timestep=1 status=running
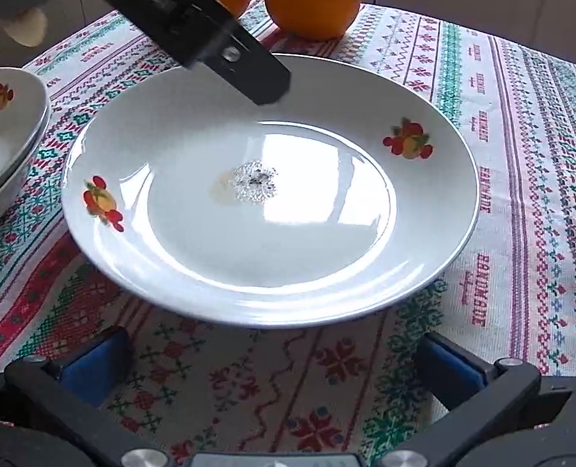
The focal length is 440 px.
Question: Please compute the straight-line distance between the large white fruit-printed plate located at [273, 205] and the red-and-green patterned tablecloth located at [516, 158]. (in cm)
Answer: 15.9 centimetres.

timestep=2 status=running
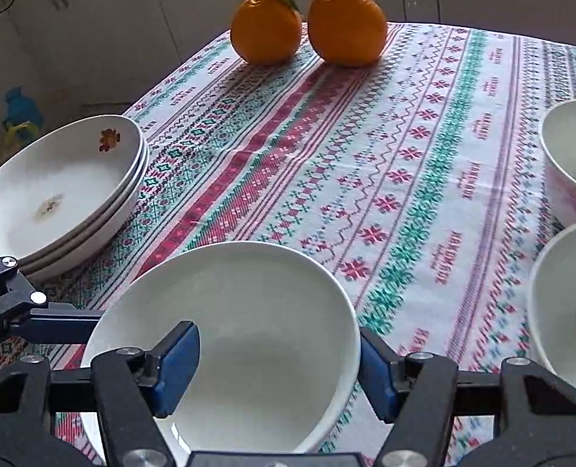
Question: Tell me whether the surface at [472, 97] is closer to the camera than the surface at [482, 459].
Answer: No.

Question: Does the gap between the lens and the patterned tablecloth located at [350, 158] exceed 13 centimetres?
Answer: Yes.

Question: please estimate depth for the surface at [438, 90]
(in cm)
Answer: 37.1 centimetres.

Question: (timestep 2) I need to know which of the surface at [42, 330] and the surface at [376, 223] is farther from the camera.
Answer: The surface at [376, 223].

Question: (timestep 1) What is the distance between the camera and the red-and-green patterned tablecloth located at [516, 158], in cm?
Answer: 24.7 centimetres.

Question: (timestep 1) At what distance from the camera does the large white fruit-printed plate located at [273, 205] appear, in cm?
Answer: 20.5 centimetres.

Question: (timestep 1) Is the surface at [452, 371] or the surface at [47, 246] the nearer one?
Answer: The surface at [452, 371].

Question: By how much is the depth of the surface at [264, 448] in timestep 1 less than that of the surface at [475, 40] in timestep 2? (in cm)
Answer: 30.3 centimetres.

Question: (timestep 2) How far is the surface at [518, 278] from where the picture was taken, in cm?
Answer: 22.1 centimetres.

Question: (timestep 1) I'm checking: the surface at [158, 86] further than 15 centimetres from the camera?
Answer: Yes.

